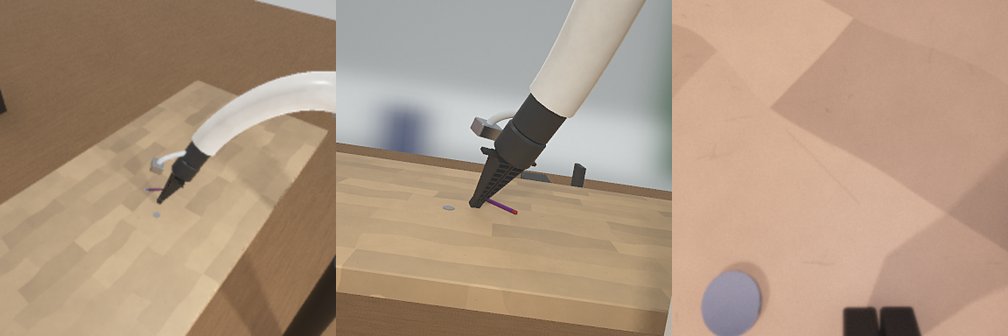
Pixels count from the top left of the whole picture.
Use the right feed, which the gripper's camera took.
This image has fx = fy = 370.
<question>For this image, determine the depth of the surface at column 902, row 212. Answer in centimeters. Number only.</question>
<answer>12.4</answer>
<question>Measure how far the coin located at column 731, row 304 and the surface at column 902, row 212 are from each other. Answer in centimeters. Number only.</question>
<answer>6.3</answer>
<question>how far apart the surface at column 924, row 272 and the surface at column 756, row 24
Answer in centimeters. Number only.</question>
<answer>11.8</answer>
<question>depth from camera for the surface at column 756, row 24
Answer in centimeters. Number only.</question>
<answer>15.5</answer>
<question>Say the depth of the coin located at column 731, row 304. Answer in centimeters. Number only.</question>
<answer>12.4</answer>
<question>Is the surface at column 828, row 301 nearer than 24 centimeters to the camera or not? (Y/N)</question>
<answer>Y</answer>
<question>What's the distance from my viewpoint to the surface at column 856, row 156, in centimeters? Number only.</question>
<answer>13.2</answer>
